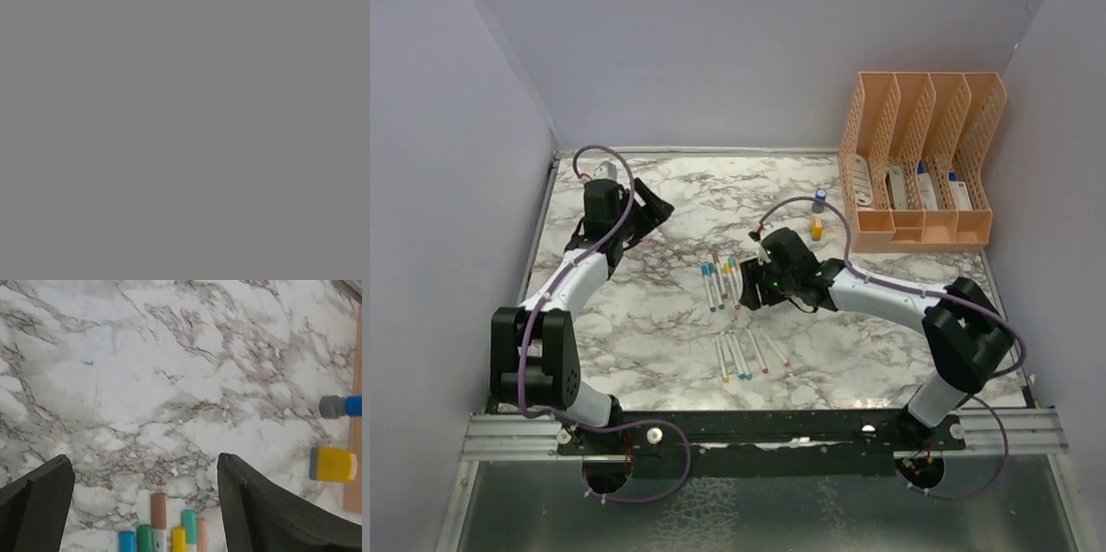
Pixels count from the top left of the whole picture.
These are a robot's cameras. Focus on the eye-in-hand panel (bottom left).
Compared with the fingertips, the small blue bottle at [348, 407] sits off to the side by 24.7 centimetres right.
The distance between the lens and the small blue bottle at [348, 407] is 46.6 centimetres.
